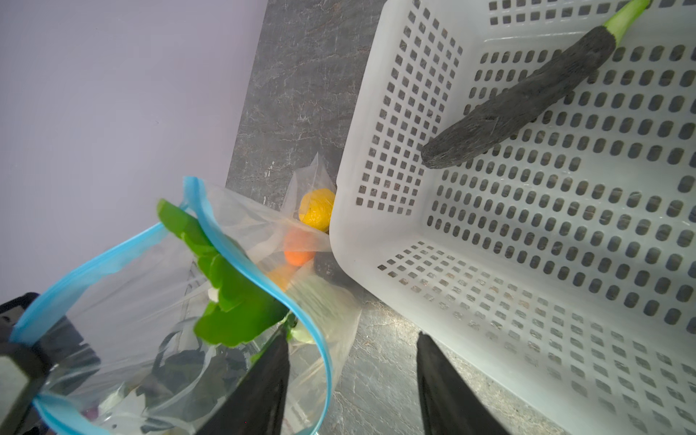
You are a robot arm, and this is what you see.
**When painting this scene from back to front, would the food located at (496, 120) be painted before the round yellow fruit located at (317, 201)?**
No.

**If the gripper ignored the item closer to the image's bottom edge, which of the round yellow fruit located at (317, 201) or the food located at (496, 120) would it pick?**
The food.

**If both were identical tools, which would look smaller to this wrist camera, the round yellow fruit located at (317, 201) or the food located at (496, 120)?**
The round yellow fruit.

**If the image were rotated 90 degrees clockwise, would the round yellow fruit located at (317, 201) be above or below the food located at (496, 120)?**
Above.

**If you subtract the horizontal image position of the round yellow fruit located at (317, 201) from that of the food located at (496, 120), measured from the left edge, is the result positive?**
Yes.

